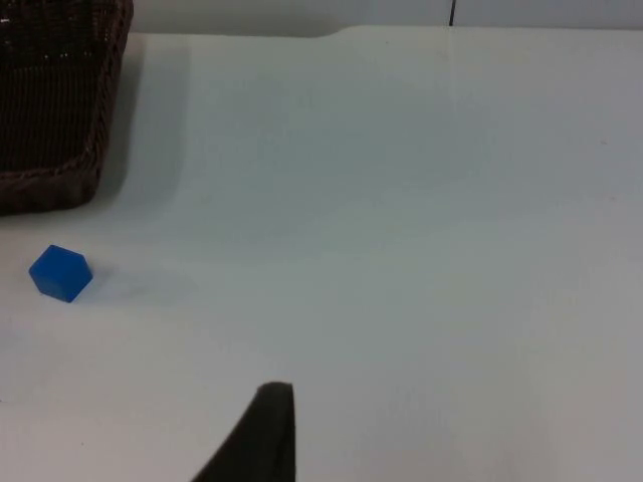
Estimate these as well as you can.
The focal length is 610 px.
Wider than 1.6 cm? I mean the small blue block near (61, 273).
yes

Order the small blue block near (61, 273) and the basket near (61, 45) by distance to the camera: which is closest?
the small blue block

